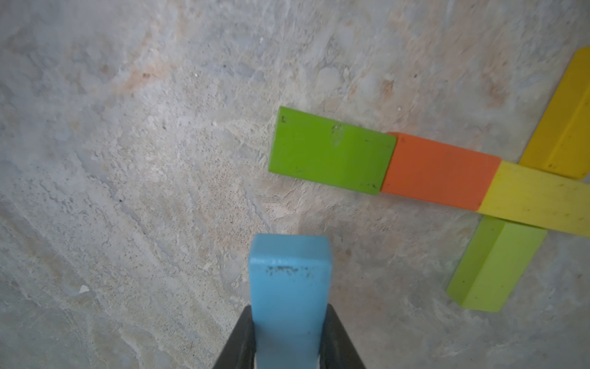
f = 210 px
The orange block at [441, 170] or the light blue block at [288, 287]: which one is farther away from the camera? Reply in plain English. Given the orange block at [441, 170] and the light blue block at [288, 287], the farther one from the lens is the orange block.
distance camera the lime block at [494, 265]
No need to be exact. Reply in plain English. In camera coordinates, the lime block at [494, 265] has a depth of 5 in.
What's the distance from my viewpoint to the dark green block at [330, 150]? No need to be exact. Reply in plain English. The range from the camera to the dark green block at [330, 150] is 4 in.
